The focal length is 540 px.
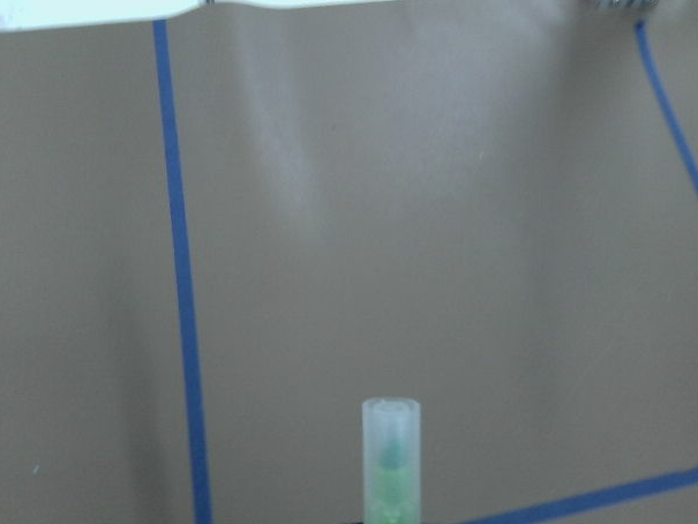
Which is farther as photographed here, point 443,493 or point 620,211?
point 620,211

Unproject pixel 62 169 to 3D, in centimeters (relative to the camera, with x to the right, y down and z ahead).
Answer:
(-23.4, -7.6, 44.1)

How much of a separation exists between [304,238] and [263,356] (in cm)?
10.4

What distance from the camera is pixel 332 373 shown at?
1.311ft

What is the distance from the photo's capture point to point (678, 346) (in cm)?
44.1

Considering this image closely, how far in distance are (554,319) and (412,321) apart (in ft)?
0.39

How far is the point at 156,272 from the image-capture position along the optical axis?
0.41m

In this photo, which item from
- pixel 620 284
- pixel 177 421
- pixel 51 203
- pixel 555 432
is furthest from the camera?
pixel 620 284

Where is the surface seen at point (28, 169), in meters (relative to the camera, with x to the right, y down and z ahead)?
(-0.261, -0.076, 0.438)

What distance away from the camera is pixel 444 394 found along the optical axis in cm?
40.3

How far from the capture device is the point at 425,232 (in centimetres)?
45.9

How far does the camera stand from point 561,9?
1.675 ft

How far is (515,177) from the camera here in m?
0.48

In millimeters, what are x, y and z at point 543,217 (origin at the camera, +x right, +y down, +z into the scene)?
(173, -40, 475)

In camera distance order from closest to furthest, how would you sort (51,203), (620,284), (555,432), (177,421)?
(177,421) → (555,432) → (51,203) → (620,284)

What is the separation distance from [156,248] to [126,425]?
135mm

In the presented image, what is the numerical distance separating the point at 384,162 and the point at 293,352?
0.19 m

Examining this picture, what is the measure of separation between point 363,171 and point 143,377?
247mm

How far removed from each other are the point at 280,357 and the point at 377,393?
0.253ft

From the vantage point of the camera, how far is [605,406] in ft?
1.36

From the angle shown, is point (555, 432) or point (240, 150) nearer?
point (555, 432)

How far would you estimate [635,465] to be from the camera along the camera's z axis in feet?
1.30

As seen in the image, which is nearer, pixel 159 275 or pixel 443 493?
pixel 443 493
